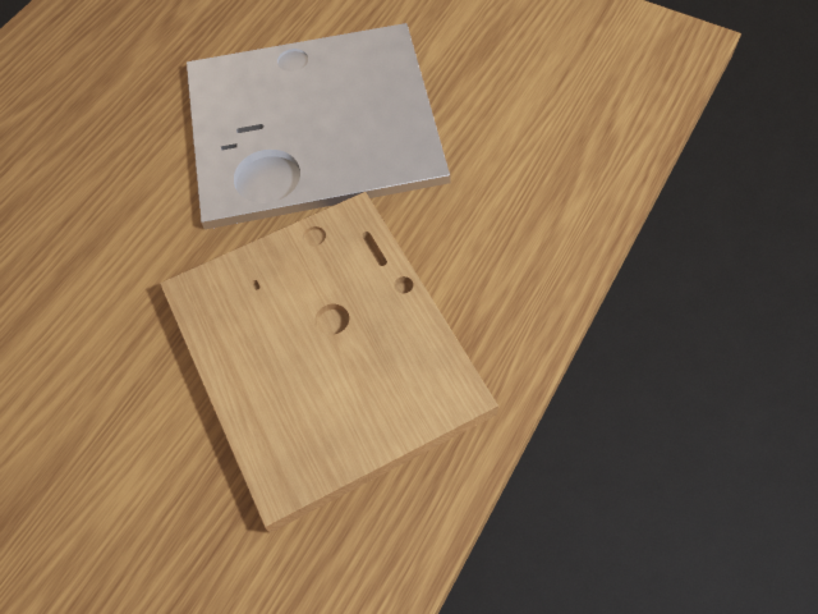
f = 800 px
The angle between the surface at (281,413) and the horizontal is 0°.
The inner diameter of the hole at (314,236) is 0.7 inches.
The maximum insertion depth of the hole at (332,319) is 0.3 inches.
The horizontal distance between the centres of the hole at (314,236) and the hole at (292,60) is 7.3 inches.
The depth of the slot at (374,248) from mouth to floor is 0.3 inches.
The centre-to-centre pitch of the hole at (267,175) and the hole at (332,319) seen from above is 5.6 inches.
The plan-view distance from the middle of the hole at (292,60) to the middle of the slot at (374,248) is 8.2 inches.
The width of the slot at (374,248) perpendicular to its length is 0.3 inches.
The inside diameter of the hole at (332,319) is 0.9 inches.
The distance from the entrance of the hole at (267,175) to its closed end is 0.3 inches.
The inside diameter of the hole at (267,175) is 2.1 inches.
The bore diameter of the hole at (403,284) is 0.5 inches.
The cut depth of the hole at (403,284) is 0.3 inches.
